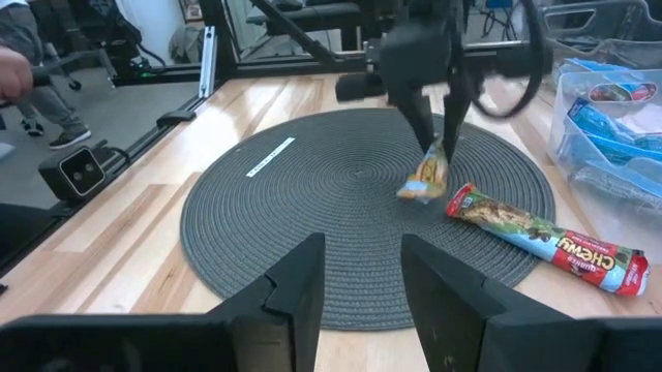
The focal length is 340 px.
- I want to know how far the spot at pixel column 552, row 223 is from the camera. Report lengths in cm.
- Approximately 26.1 cm.
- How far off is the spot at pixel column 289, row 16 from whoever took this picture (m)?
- Approximately 1.107 m.
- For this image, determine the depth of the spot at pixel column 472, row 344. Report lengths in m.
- Approximately 0.063 m.
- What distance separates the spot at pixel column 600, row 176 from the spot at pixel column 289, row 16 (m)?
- Approximately 1.056 m.
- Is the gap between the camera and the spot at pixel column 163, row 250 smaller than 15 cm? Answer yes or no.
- No.
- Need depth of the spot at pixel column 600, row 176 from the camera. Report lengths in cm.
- Approximately 29.6 cm.
